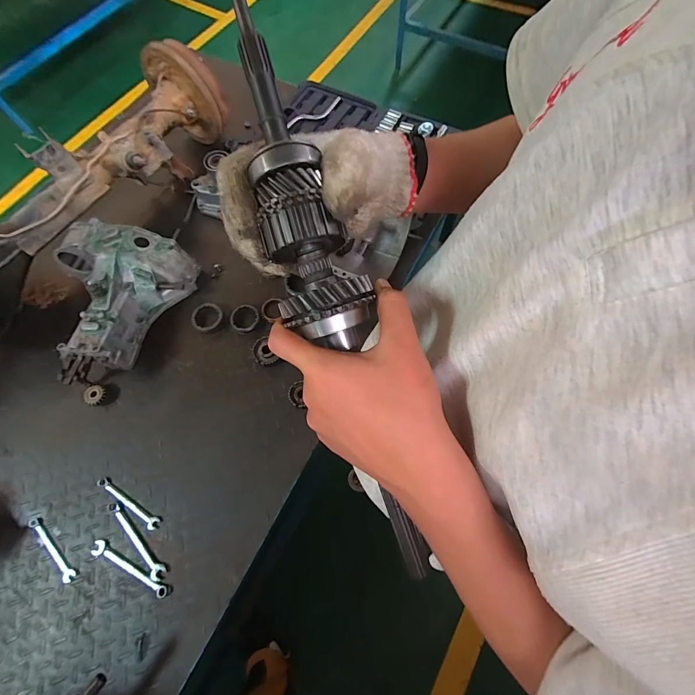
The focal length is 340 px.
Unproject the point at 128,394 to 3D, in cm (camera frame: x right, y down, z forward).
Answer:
(-48.6, 10.4, 75.5)

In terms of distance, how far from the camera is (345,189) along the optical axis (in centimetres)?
20.0

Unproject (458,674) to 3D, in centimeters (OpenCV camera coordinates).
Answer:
(38.1, 112.6, 117.0)

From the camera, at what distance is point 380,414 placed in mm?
200

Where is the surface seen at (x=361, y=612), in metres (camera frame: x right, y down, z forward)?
(0.051, 0.985, 1.263)

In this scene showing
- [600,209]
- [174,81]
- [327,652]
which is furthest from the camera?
[327,652]

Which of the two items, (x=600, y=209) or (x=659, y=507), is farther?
(x=600, y=209)

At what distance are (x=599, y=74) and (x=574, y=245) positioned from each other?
0.093 meters

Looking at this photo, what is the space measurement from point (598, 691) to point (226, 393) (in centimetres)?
68.7

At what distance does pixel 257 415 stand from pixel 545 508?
24.62 inches

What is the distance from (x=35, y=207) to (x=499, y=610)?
107.7 cm

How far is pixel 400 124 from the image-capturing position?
96.9 centimetres

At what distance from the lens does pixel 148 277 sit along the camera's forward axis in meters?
0.756

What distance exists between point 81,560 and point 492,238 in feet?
2.831

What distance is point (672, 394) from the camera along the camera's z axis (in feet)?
0.424

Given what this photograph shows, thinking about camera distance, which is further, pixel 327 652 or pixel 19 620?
pixel 327 652

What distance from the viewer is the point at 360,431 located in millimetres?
205

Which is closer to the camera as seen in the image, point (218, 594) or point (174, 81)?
point (218, 594)

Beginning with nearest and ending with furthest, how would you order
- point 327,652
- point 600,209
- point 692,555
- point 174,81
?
point 692,555
point 600,209
point 174,81
point 327,652

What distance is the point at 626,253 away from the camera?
146 millimetres

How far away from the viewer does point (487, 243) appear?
0.746 feet

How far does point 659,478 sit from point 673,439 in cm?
1.7

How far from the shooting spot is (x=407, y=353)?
0.209m
